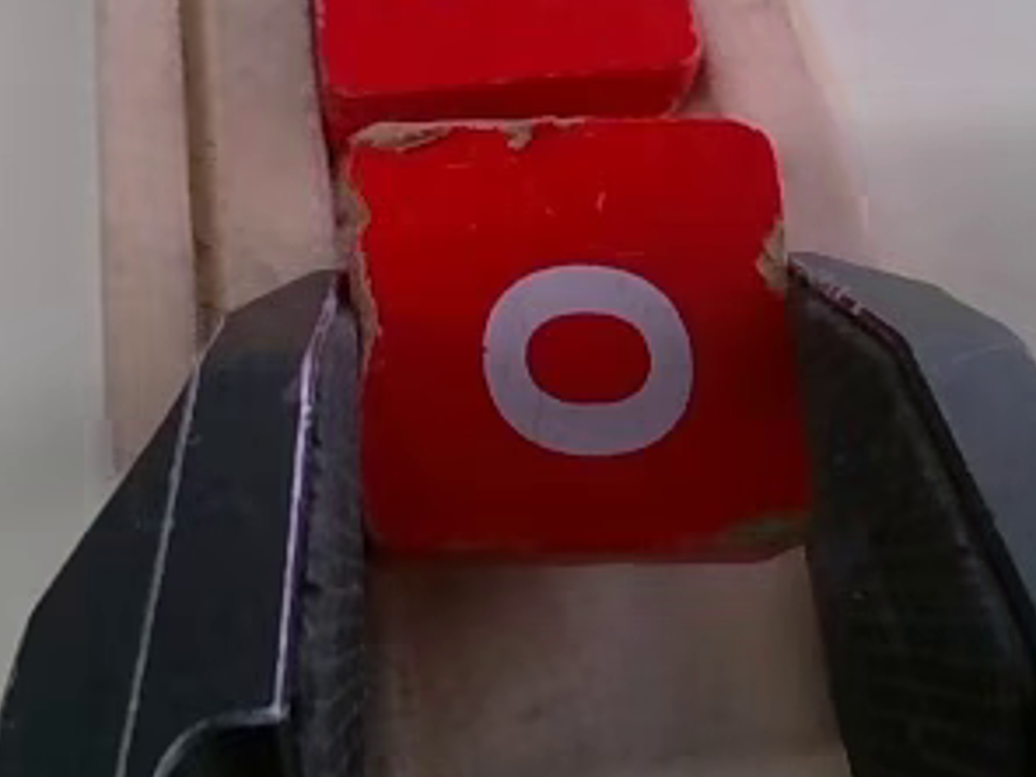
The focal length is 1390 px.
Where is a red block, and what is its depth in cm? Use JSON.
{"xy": [572, 285], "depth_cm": 9.5}
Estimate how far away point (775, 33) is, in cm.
12.2
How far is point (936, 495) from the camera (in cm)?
6.8
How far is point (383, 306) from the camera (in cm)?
9.5
